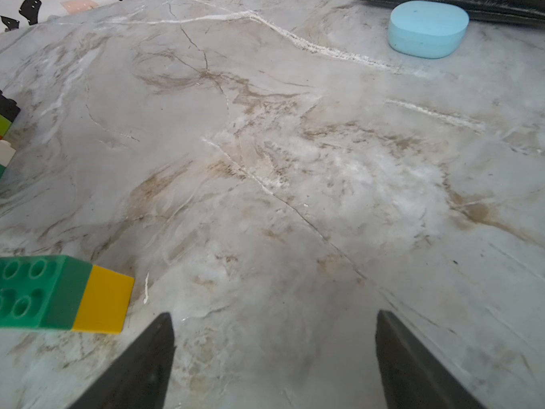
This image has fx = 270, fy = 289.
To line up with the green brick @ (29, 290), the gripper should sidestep left.
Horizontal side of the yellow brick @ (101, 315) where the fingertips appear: right
